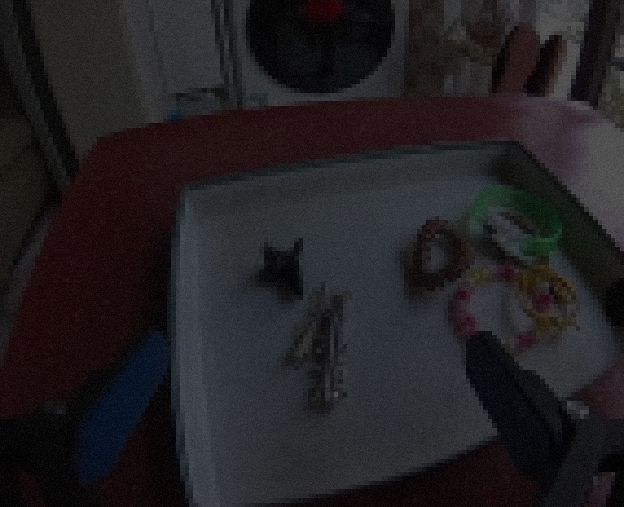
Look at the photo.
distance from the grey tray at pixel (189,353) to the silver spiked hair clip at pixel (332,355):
7.6 centimetres.
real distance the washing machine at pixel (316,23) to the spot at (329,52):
11.8 centimetres.
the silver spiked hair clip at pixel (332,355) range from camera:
18.3 centimetres.
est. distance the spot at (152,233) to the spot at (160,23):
103.3 centimetres.
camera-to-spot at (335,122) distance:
37.5 centimetres.
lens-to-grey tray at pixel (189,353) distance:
17.9 centimetres.
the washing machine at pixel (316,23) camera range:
98.8 centimetres.
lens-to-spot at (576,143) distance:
35.0 centimetres.
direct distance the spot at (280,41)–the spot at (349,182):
98.8 centimetres.
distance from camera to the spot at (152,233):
27.0 centimetres.
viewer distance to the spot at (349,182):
27.5 centimetres.
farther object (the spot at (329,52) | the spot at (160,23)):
The spot at (329,52).
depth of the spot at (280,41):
102.0 centimetres.
